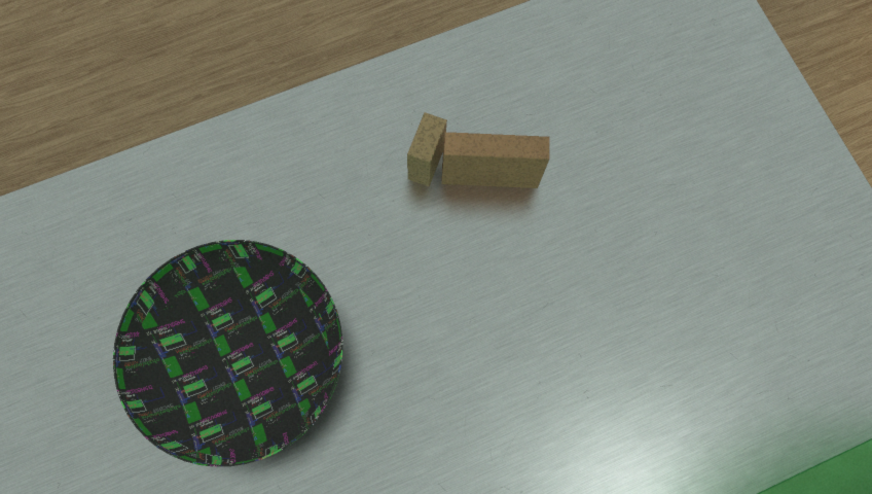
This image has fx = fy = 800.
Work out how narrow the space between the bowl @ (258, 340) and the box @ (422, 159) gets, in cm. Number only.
17
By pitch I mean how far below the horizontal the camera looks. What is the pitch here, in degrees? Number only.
74
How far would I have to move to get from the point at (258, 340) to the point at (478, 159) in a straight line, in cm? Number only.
32
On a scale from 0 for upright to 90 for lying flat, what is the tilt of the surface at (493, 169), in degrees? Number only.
0
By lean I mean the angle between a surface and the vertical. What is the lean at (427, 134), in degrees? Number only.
90
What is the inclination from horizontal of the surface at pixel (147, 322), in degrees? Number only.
53
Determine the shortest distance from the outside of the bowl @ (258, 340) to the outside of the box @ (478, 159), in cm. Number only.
19
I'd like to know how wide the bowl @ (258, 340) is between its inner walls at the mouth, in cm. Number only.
23
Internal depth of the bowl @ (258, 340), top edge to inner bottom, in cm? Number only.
7
